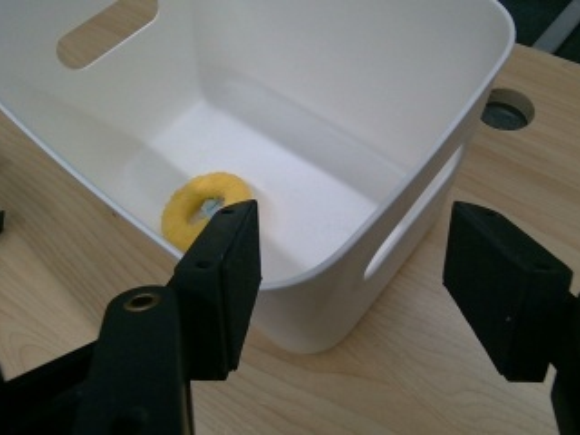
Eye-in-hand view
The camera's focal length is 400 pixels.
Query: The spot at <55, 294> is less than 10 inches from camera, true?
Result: no
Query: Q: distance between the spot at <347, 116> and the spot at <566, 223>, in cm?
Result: I'd say 18.1 centimetres.
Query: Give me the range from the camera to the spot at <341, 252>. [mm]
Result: 124 millimetres.
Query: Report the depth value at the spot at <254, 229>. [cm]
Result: The spot at <254, 229> sits about 10.2 centimetres away.
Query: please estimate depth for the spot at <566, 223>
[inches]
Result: About 10.4 inches.
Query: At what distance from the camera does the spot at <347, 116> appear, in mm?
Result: I'd estimate 316 millimetres.
